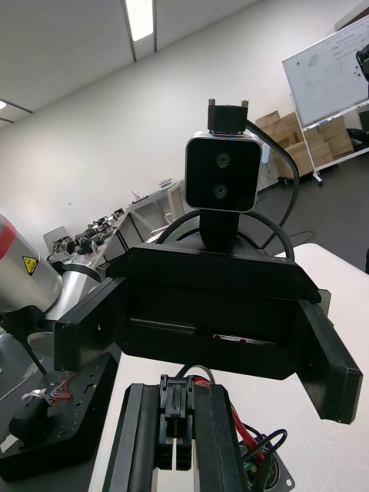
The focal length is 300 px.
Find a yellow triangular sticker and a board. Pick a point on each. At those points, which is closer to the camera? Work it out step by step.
Yellow triangular sticker: at (31, 265), depth ≈ 37.4 cm
Board: at (330, 75), depth ≈ 375.3 cm
Depths: 37.4 < 375.3
Answer: yellow triangular sticker
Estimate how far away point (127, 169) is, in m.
4.80
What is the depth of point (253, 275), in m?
0.16
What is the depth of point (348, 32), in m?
3.63
